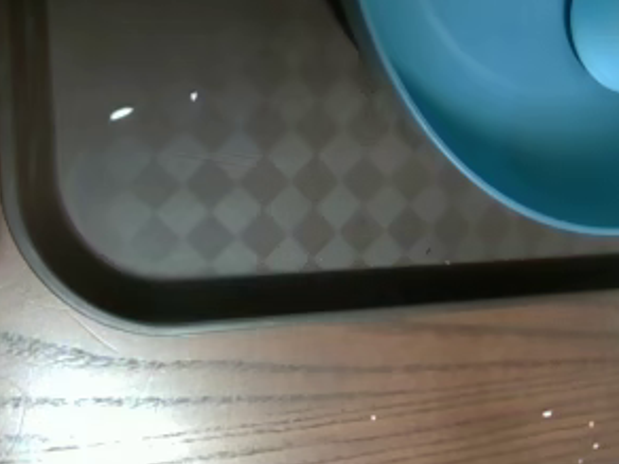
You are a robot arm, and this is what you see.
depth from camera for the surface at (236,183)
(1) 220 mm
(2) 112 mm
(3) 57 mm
1
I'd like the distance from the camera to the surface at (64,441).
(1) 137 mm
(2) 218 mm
2
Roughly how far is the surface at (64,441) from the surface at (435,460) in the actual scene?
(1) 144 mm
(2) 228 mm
1
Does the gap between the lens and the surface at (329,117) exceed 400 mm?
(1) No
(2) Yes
1
